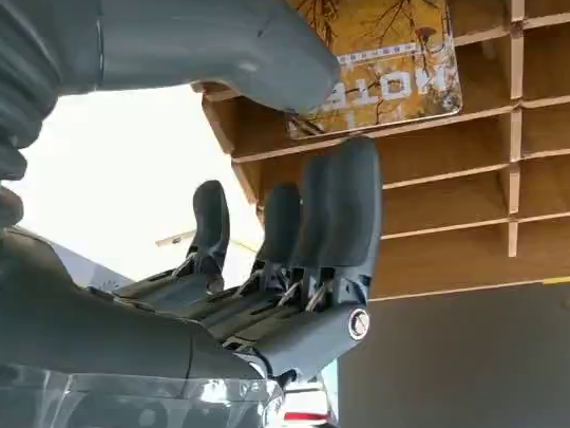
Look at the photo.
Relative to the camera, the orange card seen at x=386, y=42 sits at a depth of 14.2 centimeters.
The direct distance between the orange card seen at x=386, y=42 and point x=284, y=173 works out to 7.3 centimeters.
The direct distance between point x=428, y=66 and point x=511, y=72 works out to 3.1 centimeters.
